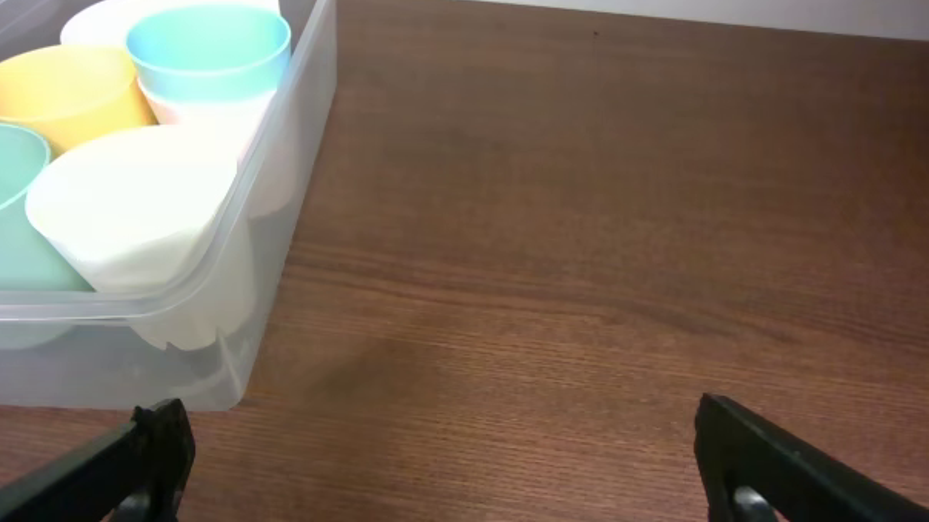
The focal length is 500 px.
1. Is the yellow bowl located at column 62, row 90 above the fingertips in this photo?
Yes.
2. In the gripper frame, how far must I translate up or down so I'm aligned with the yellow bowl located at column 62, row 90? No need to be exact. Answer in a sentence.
The TCP, moving up or down in the gripper's own frame to center on the yellow bowl located at column 62, row 90, needs to go 4 cm up.
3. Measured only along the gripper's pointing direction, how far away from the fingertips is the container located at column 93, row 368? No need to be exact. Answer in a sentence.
Only counting the approach direction, the container located at column 93, row 368 is forward of the fingertip plane by 9 cm.
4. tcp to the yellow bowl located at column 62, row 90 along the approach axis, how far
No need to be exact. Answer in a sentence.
In the gripper's forward direction, the gap from the tips to the yellow bowl located at column 62, row 90 measures 21 cm.
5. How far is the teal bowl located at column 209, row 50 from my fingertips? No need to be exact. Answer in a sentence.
The straight-line distance between the gripper tips and the teal bowl located at column 209, row 50 is 25 cm.
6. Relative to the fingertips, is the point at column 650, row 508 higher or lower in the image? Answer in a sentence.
The point at column 650, row 508 is lower in the image.
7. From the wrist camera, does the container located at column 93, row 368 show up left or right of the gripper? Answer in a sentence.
Aligning the TCP with the container located at column 93, row 368 requires a shift to the left.
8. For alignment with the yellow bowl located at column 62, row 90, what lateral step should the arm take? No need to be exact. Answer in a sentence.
The lateral shift required before the jaws line up with the yellow bowl located at column 62, row 90 is 20 cm left.
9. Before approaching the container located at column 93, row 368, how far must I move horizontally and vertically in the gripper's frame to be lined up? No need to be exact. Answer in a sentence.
To center the container located at column 93, row 368 on the tool axis, the gripper moves 14 cm left and 6 cm down.
